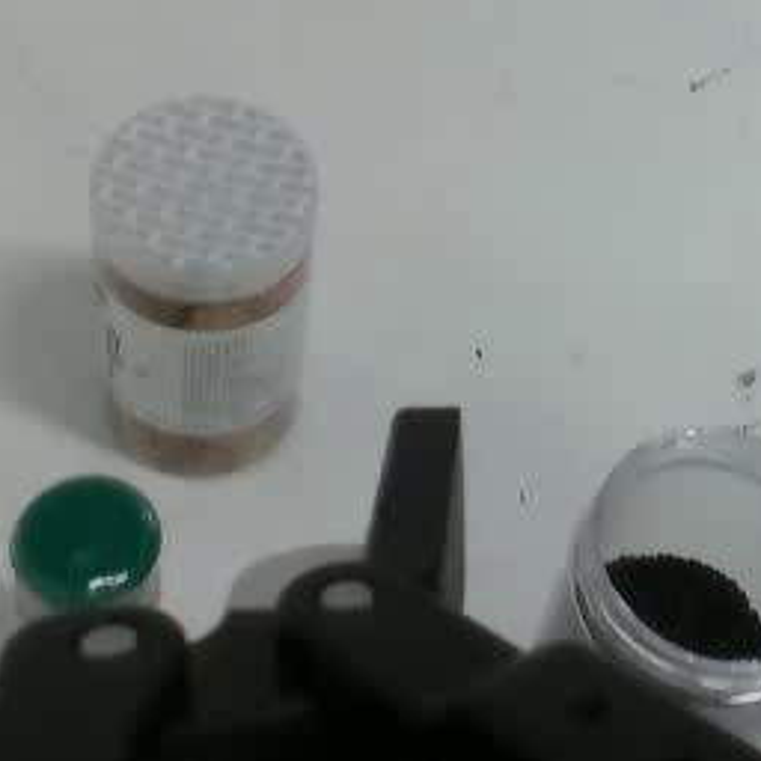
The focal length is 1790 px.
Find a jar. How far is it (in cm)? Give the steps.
Location: (203, 185)
Endpoints: (99, 286), (307, 286)
Size in the image = 307 - 99 = 208 px
Real size ≈ 5.9 cm
Depth = focal length · real size / size in the image = 1790 · 5.9 / 208 = 50.8 cm
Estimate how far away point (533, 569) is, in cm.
59.0
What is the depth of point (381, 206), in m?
0.667
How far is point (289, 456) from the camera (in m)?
0.600
